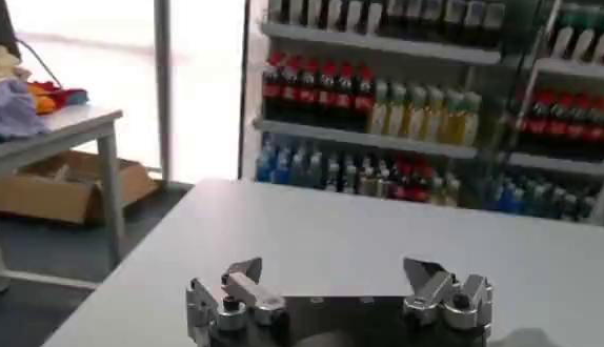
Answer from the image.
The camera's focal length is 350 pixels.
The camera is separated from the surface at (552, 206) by 54.0 in.
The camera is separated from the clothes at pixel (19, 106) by 30.3 in.
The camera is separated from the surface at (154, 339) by 12.1 in.
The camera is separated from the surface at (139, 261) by 15.9 in.
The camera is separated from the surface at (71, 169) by 82.0 in.
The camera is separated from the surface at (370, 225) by 21.2 in.
